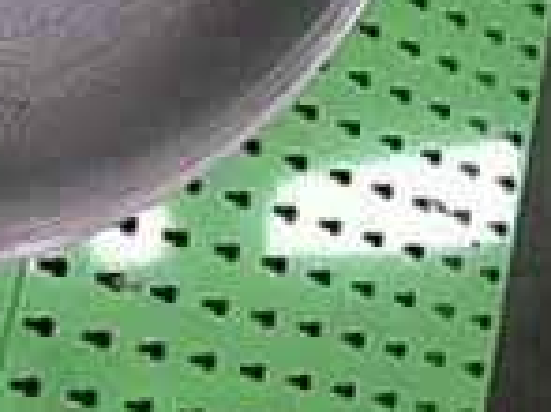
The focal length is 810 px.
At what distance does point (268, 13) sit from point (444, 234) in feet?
2.234

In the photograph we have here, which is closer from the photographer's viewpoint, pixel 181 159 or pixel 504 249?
pixel 181 159

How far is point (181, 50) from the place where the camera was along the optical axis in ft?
0.580

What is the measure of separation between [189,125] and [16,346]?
518mm

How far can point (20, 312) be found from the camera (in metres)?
0.631

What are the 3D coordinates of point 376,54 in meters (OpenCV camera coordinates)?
(0.097, -0.147, 0.814)

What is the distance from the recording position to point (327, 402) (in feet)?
2.484

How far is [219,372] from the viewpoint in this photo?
27.88 inches

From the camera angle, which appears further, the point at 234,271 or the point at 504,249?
the point at 504,249

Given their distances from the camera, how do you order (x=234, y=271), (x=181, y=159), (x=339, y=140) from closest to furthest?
1. (x=181, y=159)
2. (x=234, y=271)
3. (x=339, y=140)

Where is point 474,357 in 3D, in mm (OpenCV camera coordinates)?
(201, 156, 842)

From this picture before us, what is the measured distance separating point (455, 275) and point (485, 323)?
0.215 feet

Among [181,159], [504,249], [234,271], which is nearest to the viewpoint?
[181,159]

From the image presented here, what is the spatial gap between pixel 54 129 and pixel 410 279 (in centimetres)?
68.0

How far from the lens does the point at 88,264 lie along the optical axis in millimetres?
660

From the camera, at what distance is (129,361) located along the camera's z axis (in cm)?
67.0

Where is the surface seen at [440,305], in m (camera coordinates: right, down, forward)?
(0.164, 0.101, 0.831)

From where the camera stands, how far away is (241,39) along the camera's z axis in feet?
0.587

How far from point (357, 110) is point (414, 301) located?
19.7 centimetres

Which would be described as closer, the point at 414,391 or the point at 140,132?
the point at 140,132

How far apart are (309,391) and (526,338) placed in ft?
1.116

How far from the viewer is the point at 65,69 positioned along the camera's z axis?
0.164 meters

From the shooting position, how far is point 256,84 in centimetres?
16.7
